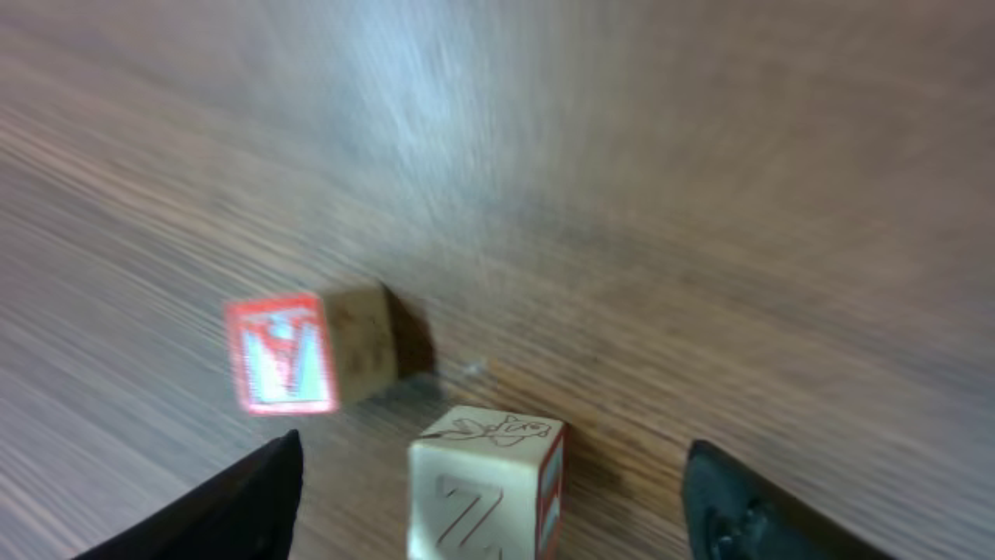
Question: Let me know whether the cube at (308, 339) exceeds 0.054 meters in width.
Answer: No

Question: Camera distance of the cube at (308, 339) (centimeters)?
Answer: 12.3 centimeters

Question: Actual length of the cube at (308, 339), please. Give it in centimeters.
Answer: 4.2 centimeters

